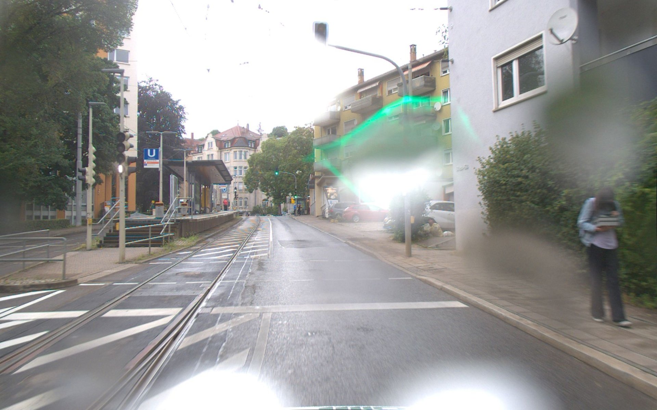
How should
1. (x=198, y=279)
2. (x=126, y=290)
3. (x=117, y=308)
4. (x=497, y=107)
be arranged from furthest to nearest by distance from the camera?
(x=497, y=107)
(x=198, y=279)
(x=126, y=290)
(x=117, y=308)

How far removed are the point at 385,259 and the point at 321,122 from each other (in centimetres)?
5408

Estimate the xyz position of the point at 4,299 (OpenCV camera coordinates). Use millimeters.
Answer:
(-5507, 1571, 9253)

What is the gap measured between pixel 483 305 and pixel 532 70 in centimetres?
1164

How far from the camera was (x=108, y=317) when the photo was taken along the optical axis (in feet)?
24.8

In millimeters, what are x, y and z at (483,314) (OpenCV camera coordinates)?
(2075, 1486, 7655)

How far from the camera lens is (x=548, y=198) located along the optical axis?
10330 millimetres

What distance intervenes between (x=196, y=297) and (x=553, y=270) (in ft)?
22.0

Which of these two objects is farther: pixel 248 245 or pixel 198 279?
pixel 248 245

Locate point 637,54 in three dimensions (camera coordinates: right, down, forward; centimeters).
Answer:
(591, -273, 1074)

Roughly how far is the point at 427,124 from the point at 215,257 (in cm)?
4193

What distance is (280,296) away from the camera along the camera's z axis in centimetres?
925

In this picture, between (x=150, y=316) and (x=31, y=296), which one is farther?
(x=31, y=296)

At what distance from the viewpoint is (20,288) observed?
1004 cm

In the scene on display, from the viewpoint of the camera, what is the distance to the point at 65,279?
10719 mm

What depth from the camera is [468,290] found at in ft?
29.9

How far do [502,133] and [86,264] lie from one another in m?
11.7

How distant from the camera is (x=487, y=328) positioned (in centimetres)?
681

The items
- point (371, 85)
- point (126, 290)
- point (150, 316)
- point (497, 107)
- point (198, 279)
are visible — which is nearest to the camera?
point (150, 316)

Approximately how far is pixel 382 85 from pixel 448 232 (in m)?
40.4

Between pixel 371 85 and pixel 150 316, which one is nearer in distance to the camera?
pixel 150 316

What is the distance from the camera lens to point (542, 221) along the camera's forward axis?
10.8m

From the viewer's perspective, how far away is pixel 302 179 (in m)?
79.7
